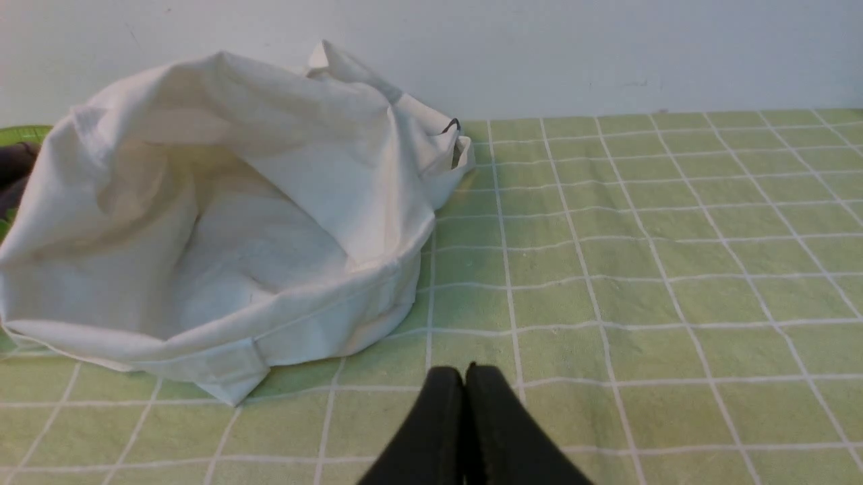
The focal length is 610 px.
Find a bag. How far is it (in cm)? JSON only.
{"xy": [244, 180], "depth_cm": 42.1}
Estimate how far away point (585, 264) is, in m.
0.394
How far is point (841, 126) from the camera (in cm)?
53.1
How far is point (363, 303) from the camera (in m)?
0.315
